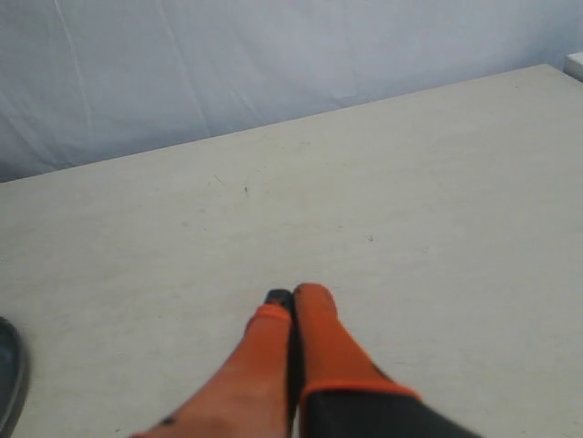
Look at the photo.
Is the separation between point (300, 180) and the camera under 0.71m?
Yes
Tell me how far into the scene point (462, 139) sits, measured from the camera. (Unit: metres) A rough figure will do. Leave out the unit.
0.52
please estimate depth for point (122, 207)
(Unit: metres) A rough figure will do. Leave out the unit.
0.53
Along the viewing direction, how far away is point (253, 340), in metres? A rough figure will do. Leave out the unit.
0.09
